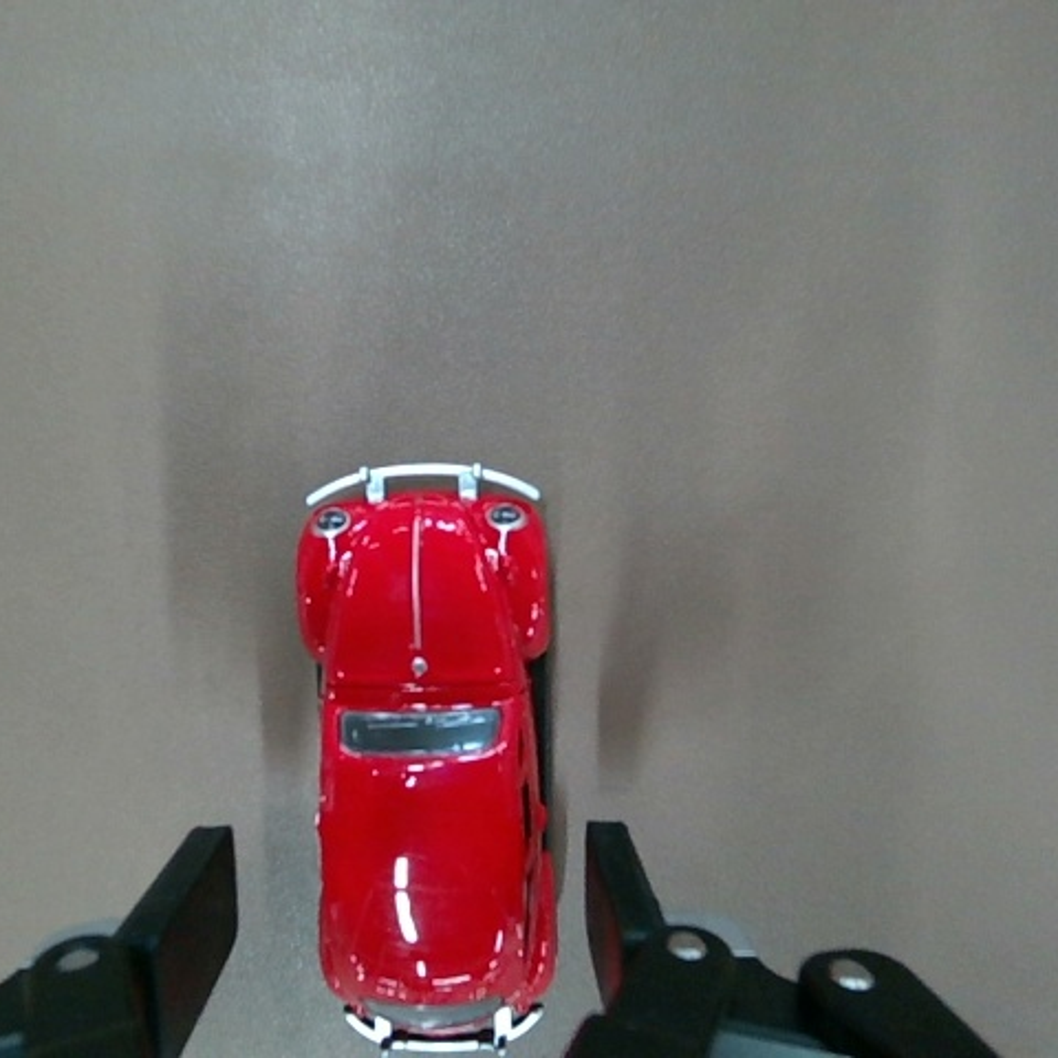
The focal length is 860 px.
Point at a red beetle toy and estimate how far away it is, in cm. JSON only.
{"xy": [419, 772], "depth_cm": 13.6}
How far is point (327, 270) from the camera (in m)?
0.163
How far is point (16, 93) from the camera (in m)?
0.160
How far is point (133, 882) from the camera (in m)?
0.179
